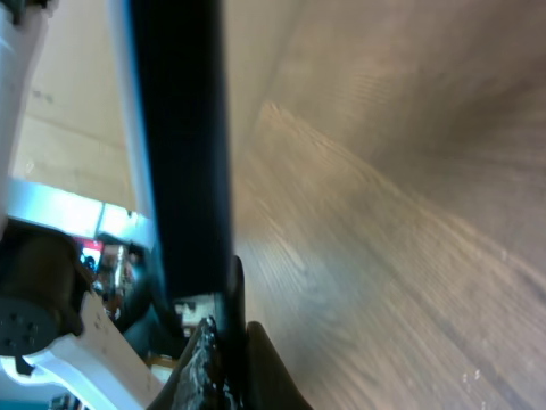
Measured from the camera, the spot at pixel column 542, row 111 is 29.3 centimetres away.
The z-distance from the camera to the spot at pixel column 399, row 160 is 41.1 centimetres.
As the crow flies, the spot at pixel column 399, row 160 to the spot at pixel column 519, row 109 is 12.1 centimetres.
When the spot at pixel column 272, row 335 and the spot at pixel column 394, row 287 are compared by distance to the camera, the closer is the spot at pixel column 394, row 287.
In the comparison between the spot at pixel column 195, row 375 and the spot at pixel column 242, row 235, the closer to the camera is the spot at pixel column 195, row 375.
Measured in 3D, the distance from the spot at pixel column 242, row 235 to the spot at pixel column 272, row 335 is 25.3 centimetres.
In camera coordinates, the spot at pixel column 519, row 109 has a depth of 30.9 centimetres.
